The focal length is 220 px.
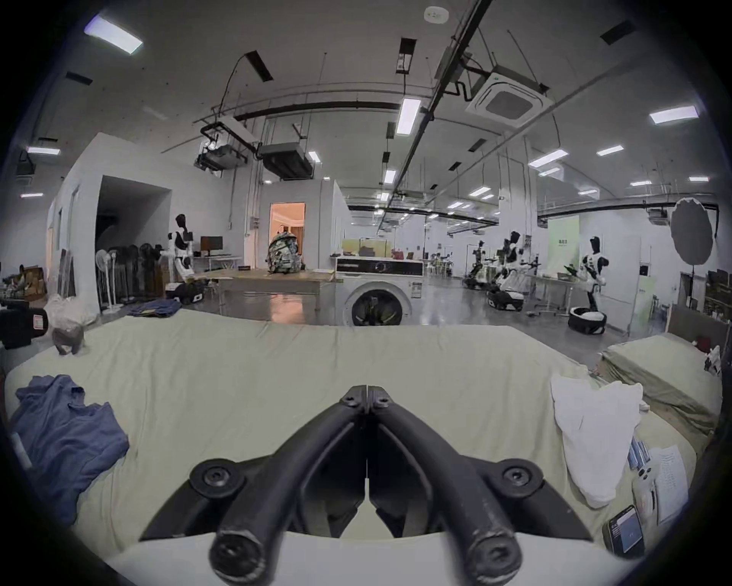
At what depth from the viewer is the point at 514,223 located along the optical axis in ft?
17.417

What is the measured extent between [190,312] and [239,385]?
0.767 m

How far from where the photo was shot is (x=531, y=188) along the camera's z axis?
4.976m

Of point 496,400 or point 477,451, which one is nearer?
point 477,451

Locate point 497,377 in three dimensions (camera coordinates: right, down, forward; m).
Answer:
(0.366, 0.234, 0.504)

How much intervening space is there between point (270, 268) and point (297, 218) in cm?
581.8

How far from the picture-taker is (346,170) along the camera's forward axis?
24.994 feet

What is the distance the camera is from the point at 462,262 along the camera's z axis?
22.791 ft

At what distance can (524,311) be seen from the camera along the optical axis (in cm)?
361.9

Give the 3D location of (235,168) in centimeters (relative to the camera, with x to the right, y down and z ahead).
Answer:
(-386.4, -368.2, 499.0)

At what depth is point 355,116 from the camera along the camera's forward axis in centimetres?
513.7

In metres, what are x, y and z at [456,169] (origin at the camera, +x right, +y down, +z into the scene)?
(3.745, -5.064, 7.506)

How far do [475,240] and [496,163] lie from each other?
2.883m

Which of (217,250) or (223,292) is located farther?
(217,250)

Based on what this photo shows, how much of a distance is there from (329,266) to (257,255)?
235.4cm

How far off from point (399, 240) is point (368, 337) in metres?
7.245

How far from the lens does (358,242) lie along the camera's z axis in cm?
772.1

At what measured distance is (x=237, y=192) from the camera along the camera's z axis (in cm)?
516.8

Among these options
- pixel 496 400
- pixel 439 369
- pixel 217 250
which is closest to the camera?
pixel 496 400

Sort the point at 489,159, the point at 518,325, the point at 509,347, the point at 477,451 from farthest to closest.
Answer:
the point at 489,159 → the point at 518,325 → the point at 509,347 → the point at 477,451

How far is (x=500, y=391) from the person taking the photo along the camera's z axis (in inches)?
17.40

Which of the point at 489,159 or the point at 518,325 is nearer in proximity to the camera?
the point at 518,325

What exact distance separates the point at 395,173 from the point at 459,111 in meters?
3.090
